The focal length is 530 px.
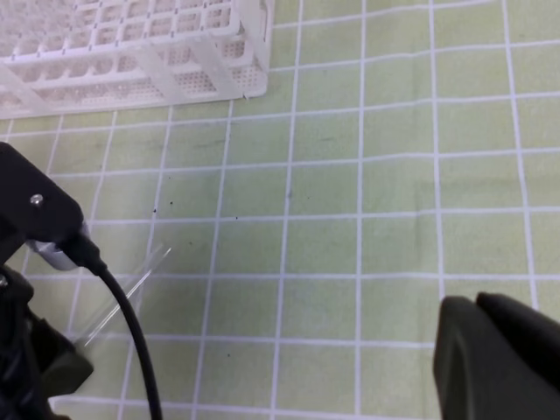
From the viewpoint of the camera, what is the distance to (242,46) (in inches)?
14.13

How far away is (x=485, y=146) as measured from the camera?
1.090ft

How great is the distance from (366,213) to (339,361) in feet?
0.31

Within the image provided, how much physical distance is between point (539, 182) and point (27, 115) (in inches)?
14.93

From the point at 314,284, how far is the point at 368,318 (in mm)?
38

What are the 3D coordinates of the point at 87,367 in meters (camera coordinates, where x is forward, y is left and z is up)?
(0.337, 0.115, -0.089)

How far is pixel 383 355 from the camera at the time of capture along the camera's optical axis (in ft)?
0.99

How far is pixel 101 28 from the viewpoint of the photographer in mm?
361

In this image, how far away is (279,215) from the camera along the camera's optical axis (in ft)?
1.15

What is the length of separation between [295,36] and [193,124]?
0.10 m

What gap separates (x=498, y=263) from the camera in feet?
1.00

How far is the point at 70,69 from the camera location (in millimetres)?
389

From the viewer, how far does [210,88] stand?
0.38 meters

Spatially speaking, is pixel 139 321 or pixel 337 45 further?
pixel 337 45

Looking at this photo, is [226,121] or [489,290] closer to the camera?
[489,290]

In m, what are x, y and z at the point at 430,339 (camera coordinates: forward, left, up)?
(0.298, -0.089, -0.064)

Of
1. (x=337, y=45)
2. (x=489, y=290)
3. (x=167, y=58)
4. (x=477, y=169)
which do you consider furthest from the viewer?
(x=337, y=45)

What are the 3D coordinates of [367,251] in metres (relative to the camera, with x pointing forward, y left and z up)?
(0.326, -0.060, -0.016)

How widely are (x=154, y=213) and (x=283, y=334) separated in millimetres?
129

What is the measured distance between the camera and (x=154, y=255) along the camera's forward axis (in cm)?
36.2

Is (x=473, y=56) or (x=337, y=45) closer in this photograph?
(x=473, y=56)

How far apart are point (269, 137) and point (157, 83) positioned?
8.9cm

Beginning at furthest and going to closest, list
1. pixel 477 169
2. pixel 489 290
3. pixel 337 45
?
pixel 337 45
pixel 477 169
pixel 489 290
